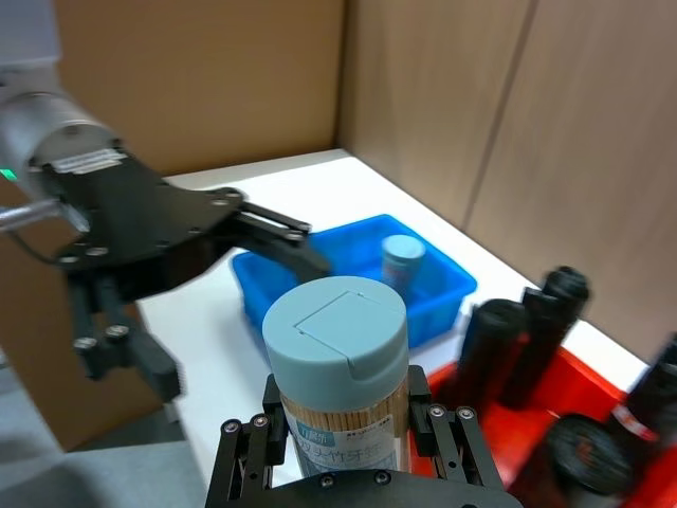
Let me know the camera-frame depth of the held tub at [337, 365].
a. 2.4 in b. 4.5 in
b.
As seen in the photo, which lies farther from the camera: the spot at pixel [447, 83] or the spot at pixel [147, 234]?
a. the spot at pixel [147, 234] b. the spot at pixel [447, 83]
b.
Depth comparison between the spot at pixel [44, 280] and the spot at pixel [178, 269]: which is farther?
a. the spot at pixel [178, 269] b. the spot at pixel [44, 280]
b.
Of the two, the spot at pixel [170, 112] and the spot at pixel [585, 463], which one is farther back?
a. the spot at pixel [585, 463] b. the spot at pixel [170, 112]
b.
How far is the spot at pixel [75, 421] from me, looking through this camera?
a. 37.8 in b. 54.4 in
a.
